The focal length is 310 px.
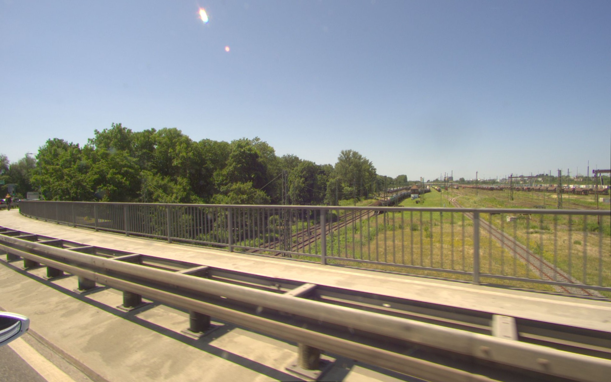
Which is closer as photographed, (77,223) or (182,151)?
(77,223)

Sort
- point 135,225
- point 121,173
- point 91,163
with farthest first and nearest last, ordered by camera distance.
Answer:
point 121,173
point 91,163
point 135,225

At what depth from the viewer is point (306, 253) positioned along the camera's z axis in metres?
44.3

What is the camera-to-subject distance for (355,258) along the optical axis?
38.9 metres

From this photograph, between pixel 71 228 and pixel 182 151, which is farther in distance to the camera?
pixel 182 151

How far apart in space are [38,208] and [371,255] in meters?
36.1

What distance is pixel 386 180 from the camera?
67.1 m

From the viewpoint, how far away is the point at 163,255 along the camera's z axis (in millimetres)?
6717

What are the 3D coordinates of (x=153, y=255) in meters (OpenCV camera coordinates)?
(-3.24, 1.21, 6.65)

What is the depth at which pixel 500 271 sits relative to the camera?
33989mm

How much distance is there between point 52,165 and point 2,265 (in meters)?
53.4

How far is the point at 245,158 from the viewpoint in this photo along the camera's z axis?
7732 cm

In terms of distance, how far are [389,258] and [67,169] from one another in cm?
5127

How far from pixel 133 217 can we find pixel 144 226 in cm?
68

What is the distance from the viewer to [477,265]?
121ft

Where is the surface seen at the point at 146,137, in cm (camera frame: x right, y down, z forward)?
(-3661, -1315, 7161)

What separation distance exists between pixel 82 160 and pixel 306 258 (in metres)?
45.2

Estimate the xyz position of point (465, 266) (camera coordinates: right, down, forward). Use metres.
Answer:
(18.61, 7.84, 36.56)

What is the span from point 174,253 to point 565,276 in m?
41.0

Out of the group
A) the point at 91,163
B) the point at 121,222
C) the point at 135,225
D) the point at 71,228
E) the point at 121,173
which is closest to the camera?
the point at 135,225

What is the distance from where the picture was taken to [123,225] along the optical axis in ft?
31.9

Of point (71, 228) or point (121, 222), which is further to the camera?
point (71, 228)

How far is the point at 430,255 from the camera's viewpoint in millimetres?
42666
